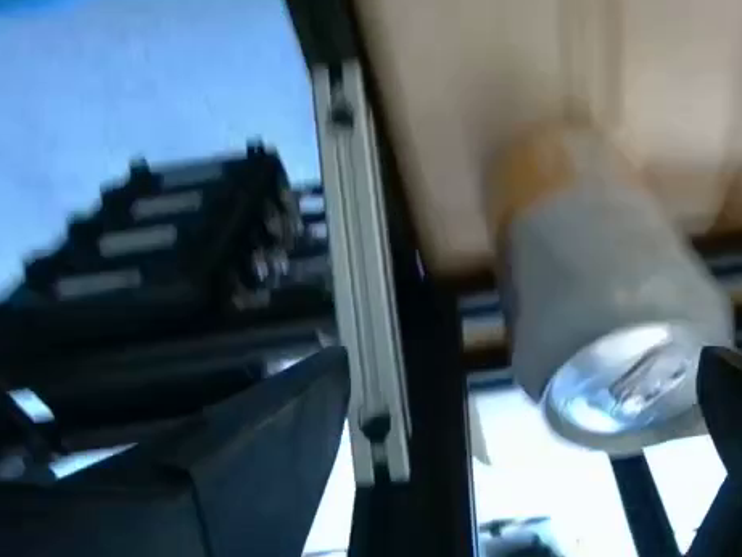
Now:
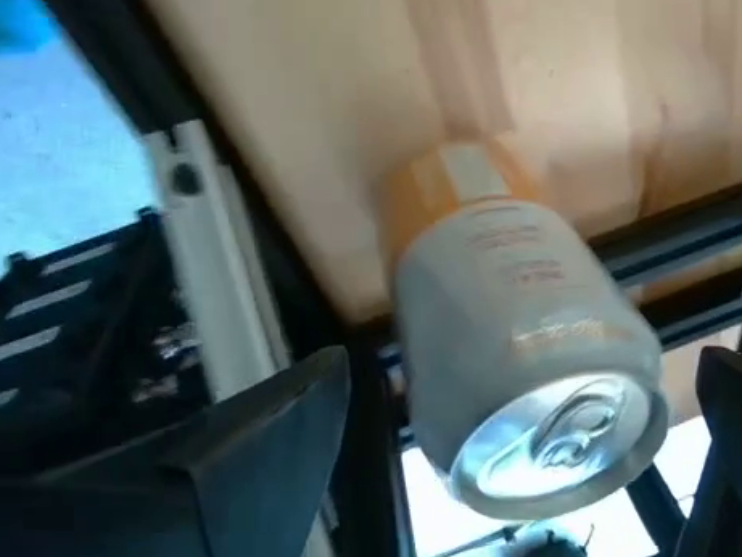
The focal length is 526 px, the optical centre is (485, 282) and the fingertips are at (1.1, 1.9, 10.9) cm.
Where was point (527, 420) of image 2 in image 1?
[612, 361]
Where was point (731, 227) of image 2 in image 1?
out of view
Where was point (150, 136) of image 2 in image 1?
[315, 66]
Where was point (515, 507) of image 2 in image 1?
[588, 438]
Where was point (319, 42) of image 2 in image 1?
[476, 21]
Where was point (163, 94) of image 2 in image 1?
[336, 30]
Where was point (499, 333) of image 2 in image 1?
[602, 285]
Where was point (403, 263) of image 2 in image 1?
[515, 220]
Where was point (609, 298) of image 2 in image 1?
[694, 276]
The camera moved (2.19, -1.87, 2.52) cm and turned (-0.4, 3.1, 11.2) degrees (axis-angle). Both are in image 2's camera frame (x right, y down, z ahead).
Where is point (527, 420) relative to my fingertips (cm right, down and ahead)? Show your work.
Match in image 1: (612, 361)
Lens distortion: small
Corrected for the turn = (612, 361) rotated by (0.4, -3.1, -11.2) degrees = (595, 333)
Shift in y = 333 − 420 = -87 px
Pixels from centre = 333 − 282 = 51 px
Depth = (focal length × move down − pixels from centre × move ahead) ÷ shift = (526 × (-1.87) − 51 × 2.52) ÷ (-87) = (-983.62 − 128.52) ÷ (-87) = -1112.14 ÷ (-87) = 12.8 cm
Right of the camera = (x − centre x) × depth ÷ focal length = (527 − 485) × 12.8 ÷ 526 = 1.0 cm
Down from the camera = (y − centre y) × depth ÷ focal length = (420 − 282) × 12.8 ÷ 526 = 3.4 cm
From the fingertips = (right, down, depth) − fingertips = (1.0, 3.4, 12.8) − (1.1, 1.9, 10.9) = (-0.1, 1.5, 1.9) cm
Between the fingers? no
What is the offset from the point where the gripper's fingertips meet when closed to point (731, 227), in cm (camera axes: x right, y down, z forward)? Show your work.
Match in image 1: out of view, so can't triangulate
Estimated depth ≈ 24.0 cm
Right of the camera = (x − centre x) × depth ÷ focal length = (731 − 485) × 24.0 ÷ 526 = 11.2 cm
Down from the camera = (y − centre y) × depth ÷ focal length = (227 − 282) × 24.0 ÷ 526 = -2.5 cm
From the fingertips = (right, down, depth) − fingertips = (11.2, -2.5, 24.0) − (1.1, 1.9, 10.9) = (10.1, -4.4, 13.1) cm
Between the fingers? no
